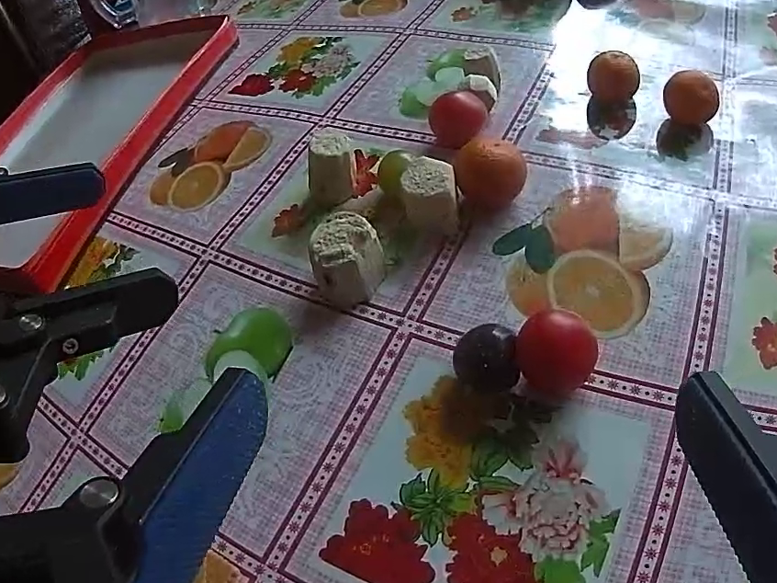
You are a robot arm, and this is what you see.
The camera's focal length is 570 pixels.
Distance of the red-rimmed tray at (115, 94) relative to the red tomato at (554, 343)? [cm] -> 45.5
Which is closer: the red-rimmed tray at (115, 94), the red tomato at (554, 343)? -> red tomato
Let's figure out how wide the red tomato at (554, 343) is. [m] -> 0.031
